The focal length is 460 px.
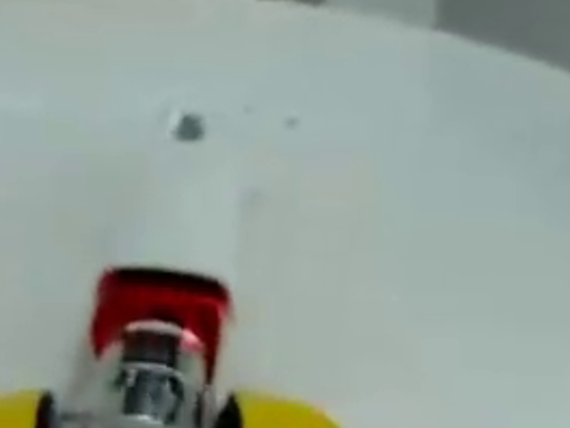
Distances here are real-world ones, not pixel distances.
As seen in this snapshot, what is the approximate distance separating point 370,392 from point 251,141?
0.580ft

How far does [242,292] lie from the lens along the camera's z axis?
17.6cm

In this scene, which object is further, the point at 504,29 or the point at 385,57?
the point at 504,29

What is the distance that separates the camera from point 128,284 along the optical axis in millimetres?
114

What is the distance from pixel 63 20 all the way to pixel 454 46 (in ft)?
2.132

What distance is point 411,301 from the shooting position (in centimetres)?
19.2

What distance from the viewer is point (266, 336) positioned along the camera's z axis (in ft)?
0.529

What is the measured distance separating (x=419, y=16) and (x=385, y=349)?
2627mm

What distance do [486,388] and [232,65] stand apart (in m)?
0.343

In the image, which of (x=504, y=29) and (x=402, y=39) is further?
(x=504, y=29)

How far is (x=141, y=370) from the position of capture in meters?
0.093

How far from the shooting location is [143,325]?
0.107 m

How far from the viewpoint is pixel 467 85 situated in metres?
0.533

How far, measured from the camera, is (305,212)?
0.755 ft

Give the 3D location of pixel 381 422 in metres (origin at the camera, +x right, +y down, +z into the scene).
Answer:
(0.036, 0.068, 0.140)

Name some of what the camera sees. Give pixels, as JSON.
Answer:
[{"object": "clear bottle", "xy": [154, 366]}]

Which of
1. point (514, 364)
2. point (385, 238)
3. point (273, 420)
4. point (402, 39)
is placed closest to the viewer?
point (273, 420)

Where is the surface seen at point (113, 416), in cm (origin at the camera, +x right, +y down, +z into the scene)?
(-3.2, 4.1, 8.1)
